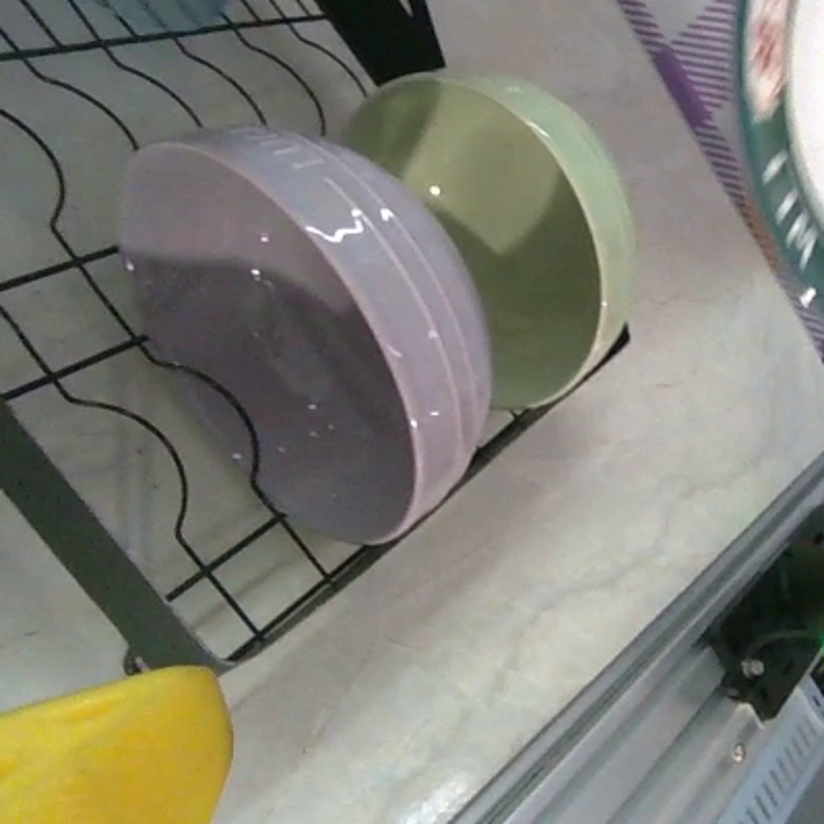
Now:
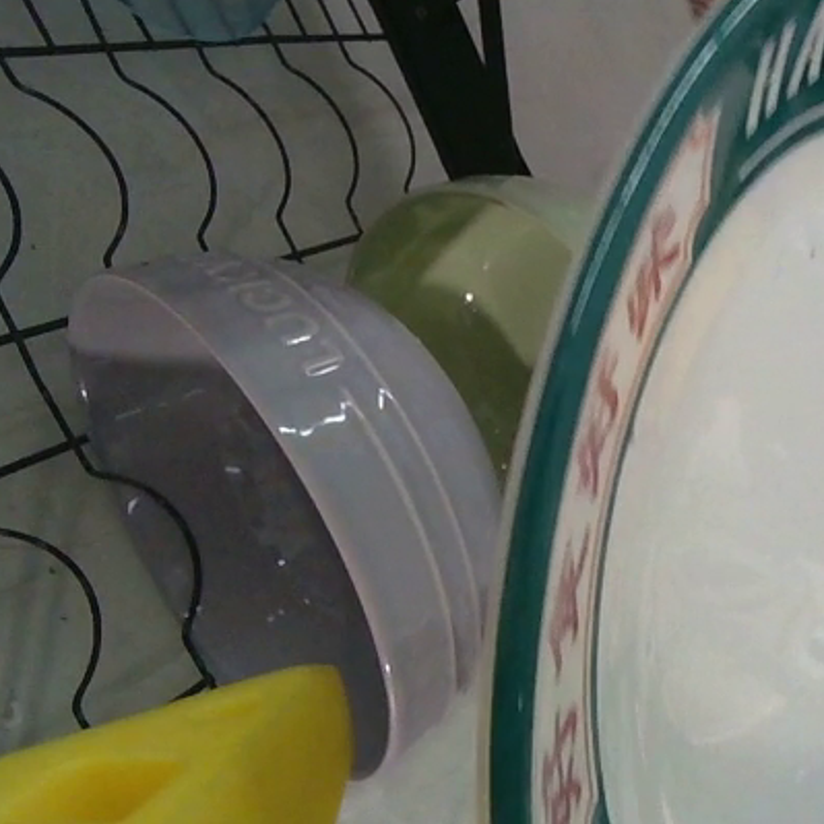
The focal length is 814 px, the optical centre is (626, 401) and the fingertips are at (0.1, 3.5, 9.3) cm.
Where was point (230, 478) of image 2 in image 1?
[263, 346]
